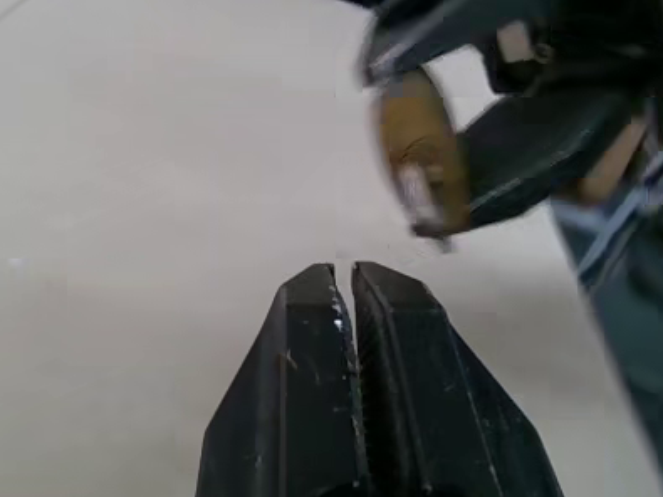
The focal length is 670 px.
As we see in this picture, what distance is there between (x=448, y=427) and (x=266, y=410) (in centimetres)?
1.8

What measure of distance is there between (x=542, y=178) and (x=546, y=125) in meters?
0.02

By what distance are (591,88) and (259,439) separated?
12.6cm

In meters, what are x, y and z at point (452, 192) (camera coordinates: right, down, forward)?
(0.021, -0.010, 0.119)

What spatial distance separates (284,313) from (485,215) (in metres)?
0.07

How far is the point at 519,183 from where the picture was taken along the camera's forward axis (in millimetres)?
131

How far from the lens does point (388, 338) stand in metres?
0.08

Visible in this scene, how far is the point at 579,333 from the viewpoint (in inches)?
13.15

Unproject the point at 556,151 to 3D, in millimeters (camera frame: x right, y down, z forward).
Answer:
(45, -20, 137)

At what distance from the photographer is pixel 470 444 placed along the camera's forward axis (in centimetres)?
6.4

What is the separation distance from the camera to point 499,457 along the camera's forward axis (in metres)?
0.06

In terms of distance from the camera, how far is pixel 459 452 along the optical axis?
0.06 m

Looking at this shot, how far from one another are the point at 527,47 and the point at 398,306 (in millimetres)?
104

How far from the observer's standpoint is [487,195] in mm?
127

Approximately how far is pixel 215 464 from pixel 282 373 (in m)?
0.01

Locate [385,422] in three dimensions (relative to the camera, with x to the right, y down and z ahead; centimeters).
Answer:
(0.5, 1.8, 6.9)

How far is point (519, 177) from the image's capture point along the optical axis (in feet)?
0.43

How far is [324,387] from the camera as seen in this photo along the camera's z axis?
67 mm
